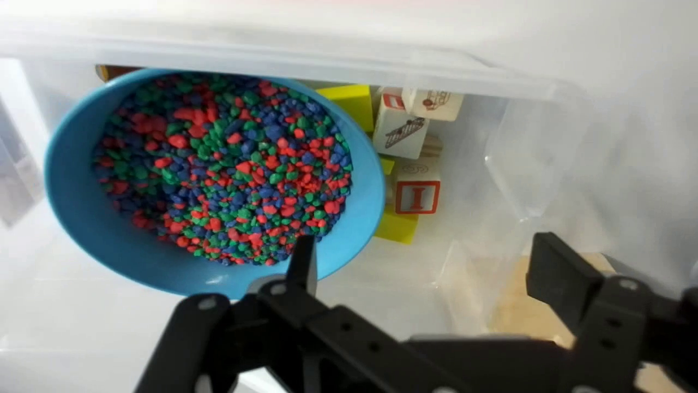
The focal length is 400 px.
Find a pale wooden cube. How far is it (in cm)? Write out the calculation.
Position in the image: (401, 127)
Endpoints: (376, 121), (426, 132)
Size in pixels = sqrt((426 - 376)^2 + (132 - 121)^2) = 51 px
Real size: about 3.2 cm
Depth = focal length * real size / size in pixels = 400 * 3.2 / 51 = 25.1 cm
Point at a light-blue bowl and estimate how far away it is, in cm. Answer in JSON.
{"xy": [146, 260], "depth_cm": 26.2}
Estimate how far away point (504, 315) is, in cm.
37.1
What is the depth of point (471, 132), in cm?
30.4
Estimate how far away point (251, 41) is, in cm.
24.8
